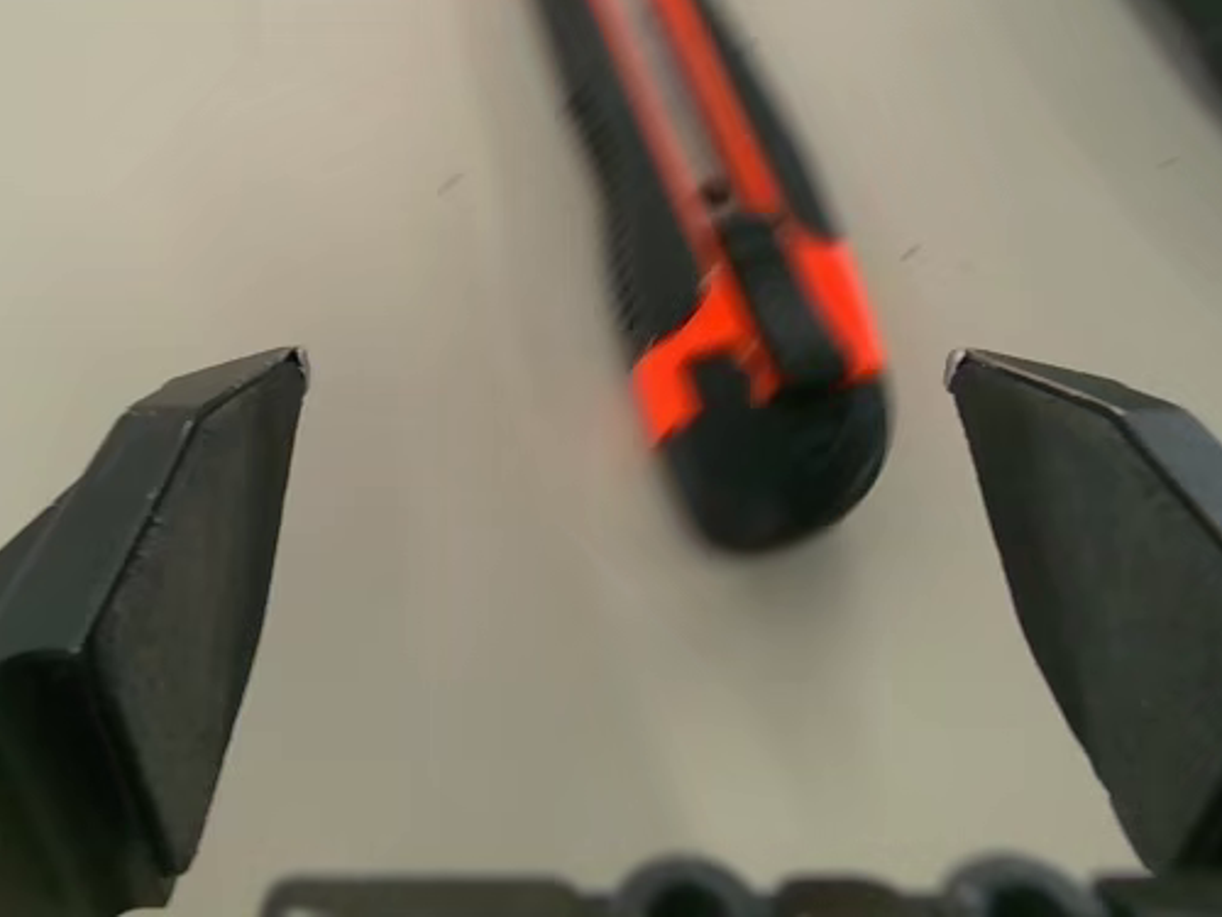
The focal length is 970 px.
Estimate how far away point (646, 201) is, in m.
0.15
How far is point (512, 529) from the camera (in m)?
0.14
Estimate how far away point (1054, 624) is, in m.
0.08
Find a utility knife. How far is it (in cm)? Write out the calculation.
Position in the image: (695, 209)
Edges: (597, 195), (797, 139)
Apparent size = √((797 − 597)² + (195 − 139)²) = 208 px
Real size ≈ 3.5 cm
Distance = focal length × real size ÷ apparent size = 970 × 3.5 ÷ 208 = 16.3 cm
